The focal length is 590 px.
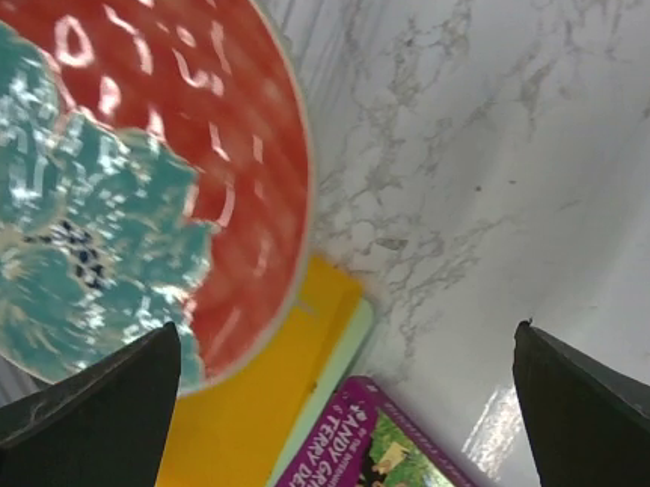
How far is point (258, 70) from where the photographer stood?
22.0cm

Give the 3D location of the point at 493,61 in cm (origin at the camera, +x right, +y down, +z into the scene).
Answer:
(11.3, -12.2, 39.2)

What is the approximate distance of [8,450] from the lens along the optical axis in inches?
3.05

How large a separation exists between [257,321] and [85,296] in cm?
9.5

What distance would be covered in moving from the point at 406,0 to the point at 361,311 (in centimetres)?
24.1

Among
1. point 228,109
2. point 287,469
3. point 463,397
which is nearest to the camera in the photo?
point 228,109

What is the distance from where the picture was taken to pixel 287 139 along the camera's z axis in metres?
0.223

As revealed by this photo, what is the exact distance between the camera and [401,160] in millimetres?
421

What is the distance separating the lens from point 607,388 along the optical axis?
9.7 centimetres

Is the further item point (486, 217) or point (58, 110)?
point (486, 217)

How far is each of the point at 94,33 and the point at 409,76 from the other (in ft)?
0.798

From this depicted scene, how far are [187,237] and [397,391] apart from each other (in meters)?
0.189

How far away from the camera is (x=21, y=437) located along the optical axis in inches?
3.24

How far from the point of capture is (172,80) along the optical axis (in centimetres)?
24.4

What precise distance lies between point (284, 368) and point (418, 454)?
4.79 inches

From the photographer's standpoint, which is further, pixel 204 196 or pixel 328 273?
pixel 328 273

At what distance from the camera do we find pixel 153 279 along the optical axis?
272 mm

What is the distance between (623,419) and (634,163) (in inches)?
10.87

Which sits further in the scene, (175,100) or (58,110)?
(58,110)

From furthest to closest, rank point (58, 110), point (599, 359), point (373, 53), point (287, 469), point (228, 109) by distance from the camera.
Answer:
1. point (373, 53)
2. point (287, 469)
3. point (599, 359)
4. point (58, 110)
5. point (228, 109)

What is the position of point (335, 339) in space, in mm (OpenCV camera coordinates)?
(7, 66, 399)

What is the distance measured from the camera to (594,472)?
0.096 m

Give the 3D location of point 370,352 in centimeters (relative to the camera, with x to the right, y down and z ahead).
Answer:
(3.1, 7.4, 40.0)
